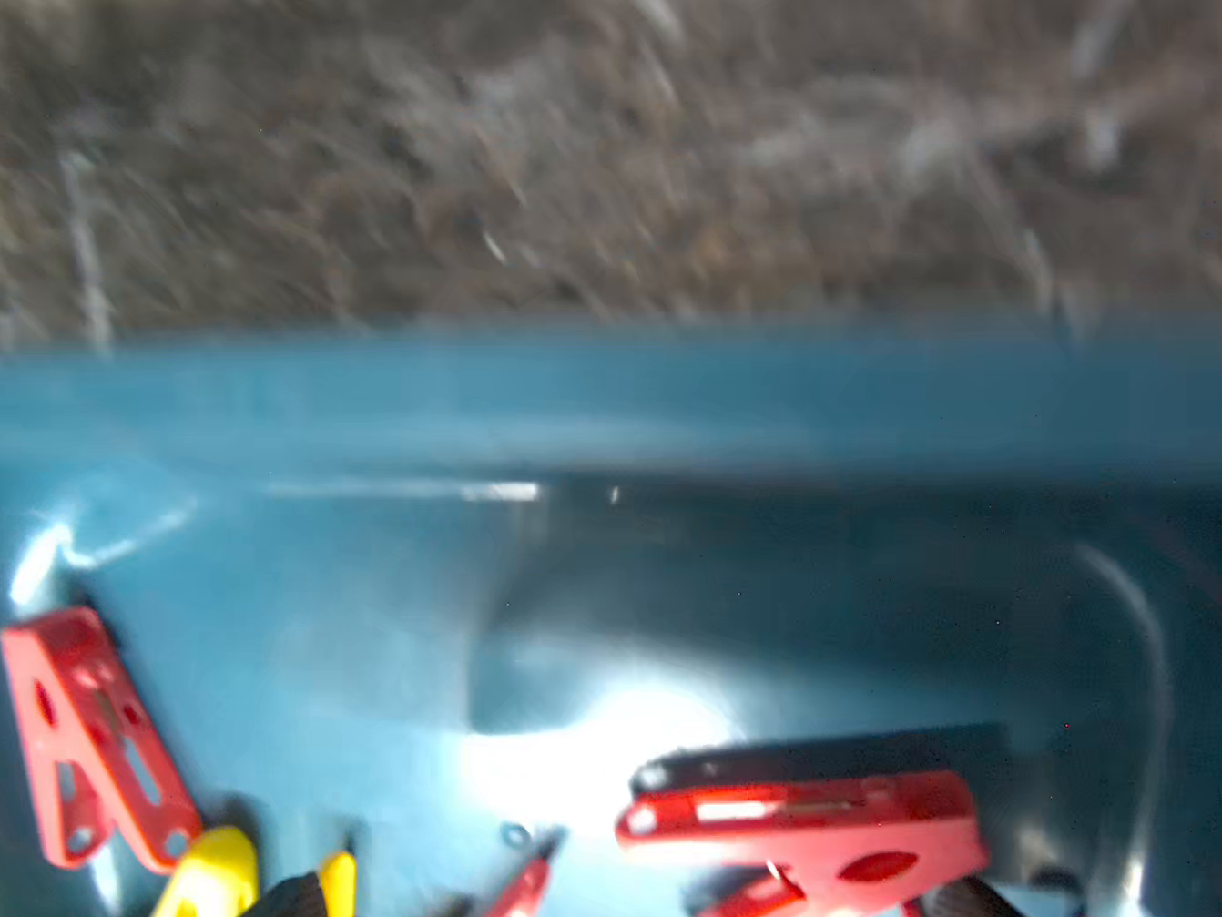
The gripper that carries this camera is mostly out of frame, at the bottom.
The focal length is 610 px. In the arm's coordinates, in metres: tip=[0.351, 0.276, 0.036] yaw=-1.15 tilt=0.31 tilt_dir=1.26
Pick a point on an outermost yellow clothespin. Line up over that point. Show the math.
Outermost yellow clothespin: pixel (211, 888)
Going straight down, the gripper lands at: (645, 845)
Offset right in the image ~ -0.093 m
Offset up in the image ~ -0.023 m
Image right, in the arm's axes = (cos(yaw), sin(yaw)) = (cos(-1.15), sin(-1.15)) = (0.408, -0.913)
Image up, in the arm's axes = (-sin(yaw), cos(yaw)) = (0.913, 0.408)
Move = offset right * image right + offset up * image up = -0.093 * (0.408, -0.913) + (-0.023) * (0.913, 0.408) = (-0.059, 0.076) m
Target = tip + move = (0.351, 0.276) + (-0.059, 0.076) = (0.292, 0.352) m
Distance to move = sqrt((-0.059)**2 + 0.076**2) = 0.096 m
Lined up before moving (within 0.02 m)? 0.096 >= 0.02, so no
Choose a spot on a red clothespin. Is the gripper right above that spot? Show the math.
Red clothespin: pixel (78, 706)
Going straight down, the gripper lands at: (645, 845)
Offset right in the image ~ -0.117 m
Offset up in the image ~ 0.014 m
Image right, in the arm's axes = (cos(yaw), sin(yaw)) = (cos(-1.15), sin(-1.15)) = (0.408, -0.913)
Image up, in the arm's axes = (-sin(yaw), cos(yaw)) = (0.913, 0.408)
Move = offset right * image right + offset up * image up = -0.117 * (0.408, -0.913) + 0.014 * (0.913, 0.408) = (-0.035, 0.113) m
Target = tip + move = (0.351, 0.276) + (-0.035, 0.113) = (0.316, 0.389) m
Distance to move = sqrt((-0.035)**2 + 0.113**2) = 0.118 m
Lined up (within 0.02 m)? 0.118 >= 0.02, so no
